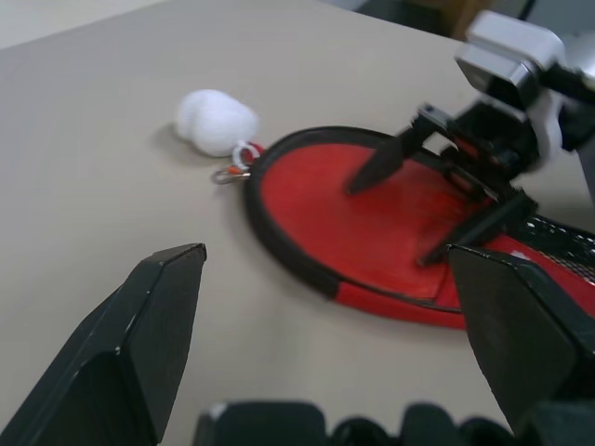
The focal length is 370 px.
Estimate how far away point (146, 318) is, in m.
0.065
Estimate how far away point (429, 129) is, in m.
0.261
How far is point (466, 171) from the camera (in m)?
0.263
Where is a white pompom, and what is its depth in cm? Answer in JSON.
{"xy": [216, 121], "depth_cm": 27.5}
